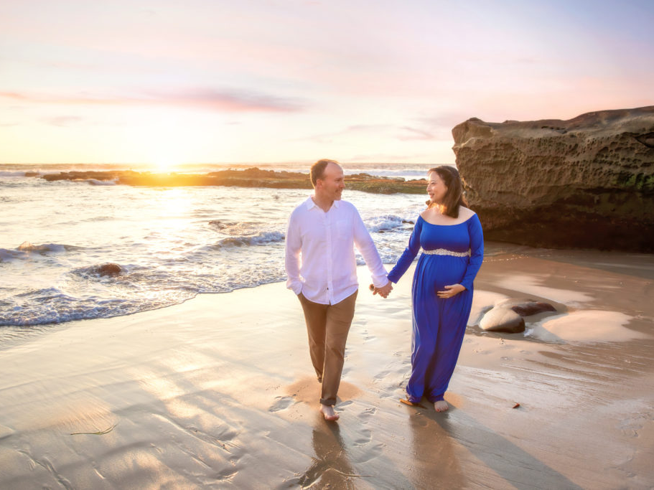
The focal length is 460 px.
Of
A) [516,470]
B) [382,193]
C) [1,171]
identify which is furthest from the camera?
[1,171]

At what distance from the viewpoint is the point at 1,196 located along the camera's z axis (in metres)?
19.9

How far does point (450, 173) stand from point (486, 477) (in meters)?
2.21

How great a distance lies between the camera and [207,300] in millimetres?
6945

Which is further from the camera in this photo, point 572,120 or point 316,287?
point 572,120

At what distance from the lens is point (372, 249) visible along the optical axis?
12.0 ft

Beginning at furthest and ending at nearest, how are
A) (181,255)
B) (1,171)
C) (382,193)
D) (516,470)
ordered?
1. (1,171)
2. (382,193)
3. (181,255)
4. (516,470)

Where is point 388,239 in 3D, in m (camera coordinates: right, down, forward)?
(1.70, -0.16, 12.98)

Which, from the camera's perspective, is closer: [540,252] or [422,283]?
[422,283]

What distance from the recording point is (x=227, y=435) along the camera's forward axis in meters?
3.29

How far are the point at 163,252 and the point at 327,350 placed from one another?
7375 mm

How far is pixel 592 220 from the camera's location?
389 inches

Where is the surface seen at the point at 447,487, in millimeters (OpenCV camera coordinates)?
(711, 1434, 2749)

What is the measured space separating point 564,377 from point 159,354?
3.91 m

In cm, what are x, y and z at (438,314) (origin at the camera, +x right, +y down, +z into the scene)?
(92, 57, 382)

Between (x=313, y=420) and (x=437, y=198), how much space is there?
6.59ft

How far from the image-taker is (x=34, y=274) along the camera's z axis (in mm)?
8056

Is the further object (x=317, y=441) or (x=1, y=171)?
(x=1, y=171)

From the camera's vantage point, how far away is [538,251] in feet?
33.7

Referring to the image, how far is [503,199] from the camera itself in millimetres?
10578

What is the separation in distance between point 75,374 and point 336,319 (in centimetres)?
263

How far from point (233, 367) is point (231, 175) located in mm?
34685

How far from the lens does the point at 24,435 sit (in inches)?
129
